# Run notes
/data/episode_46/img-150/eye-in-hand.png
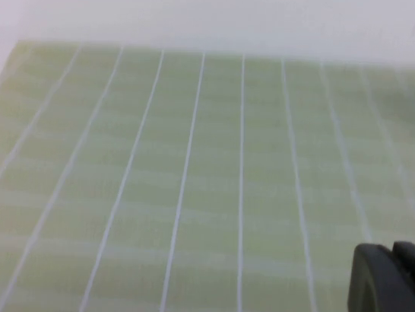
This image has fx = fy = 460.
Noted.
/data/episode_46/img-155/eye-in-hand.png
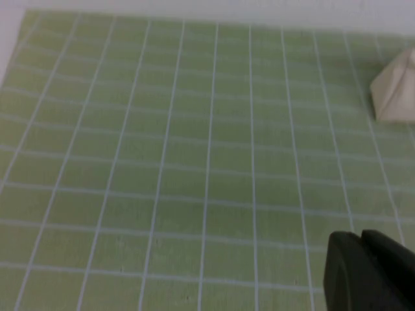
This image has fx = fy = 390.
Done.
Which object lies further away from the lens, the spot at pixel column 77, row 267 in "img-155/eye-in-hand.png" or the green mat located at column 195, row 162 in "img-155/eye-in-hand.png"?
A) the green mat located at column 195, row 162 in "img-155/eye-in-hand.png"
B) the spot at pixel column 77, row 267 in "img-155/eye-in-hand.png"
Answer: A
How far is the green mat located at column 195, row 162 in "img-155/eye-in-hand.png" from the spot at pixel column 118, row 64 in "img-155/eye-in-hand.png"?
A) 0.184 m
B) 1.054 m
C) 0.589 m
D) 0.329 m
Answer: A
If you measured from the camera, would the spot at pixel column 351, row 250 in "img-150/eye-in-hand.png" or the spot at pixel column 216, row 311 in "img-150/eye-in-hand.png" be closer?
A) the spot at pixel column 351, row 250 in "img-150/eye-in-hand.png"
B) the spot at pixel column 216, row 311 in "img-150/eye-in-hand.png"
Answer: B
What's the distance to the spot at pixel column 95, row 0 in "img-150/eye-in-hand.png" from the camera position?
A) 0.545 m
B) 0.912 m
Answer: A
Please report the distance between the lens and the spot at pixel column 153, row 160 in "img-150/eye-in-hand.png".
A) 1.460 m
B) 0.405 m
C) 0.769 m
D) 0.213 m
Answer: B
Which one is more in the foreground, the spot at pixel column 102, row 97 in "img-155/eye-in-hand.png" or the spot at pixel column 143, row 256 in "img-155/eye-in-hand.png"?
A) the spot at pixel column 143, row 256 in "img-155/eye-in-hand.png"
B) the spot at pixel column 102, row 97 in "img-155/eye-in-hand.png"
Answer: A
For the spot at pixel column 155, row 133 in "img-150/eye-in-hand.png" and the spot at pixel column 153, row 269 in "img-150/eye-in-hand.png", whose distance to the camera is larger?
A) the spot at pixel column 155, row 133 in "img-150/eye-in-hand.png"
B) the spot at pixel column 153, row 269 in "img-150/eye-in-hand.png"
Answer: A
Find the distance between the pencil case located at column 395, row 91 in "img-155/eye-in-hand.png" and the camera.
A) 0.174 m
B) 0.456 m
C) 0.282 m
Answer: B
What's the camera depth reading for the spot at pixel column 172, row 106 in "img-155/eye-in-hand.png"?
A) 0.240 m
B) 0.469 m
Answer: B
